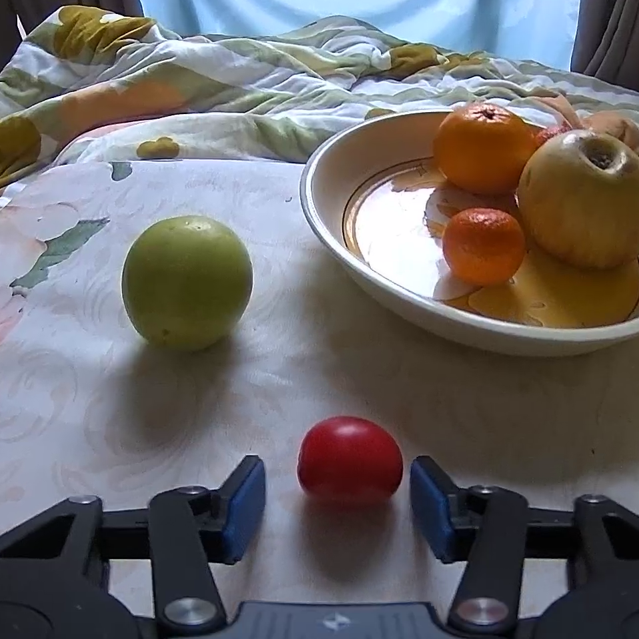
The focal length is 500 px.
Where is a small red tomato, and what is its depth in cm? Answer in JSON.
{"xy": [349, 461], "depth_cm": 14.5}
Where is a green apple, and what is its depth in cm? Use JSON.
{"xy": [188, 290], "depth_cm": 17.6}
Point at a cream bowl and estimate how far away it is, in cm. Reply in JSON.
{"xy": [461, 333], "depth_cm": 17.5}
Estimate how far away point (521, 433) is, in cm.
17.3
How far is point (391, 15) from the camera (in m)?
1.188
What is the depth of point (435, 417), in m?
0.179
